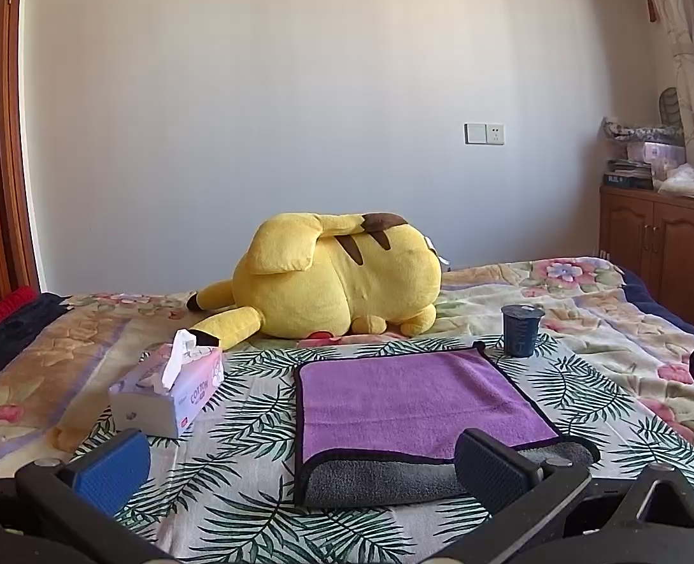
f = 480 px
nearer the camera? point (680, 238) or point (287, 51)
Point (680, 238)
Point (144, 500): less than 0.83 meters from camera? Answer yes or no.
Yes
Give the 3D distance separating point (489, 501) and point (680, 238).
Around 1.77 meters
what depth is point (644, 332) at
Around 0.81 meters
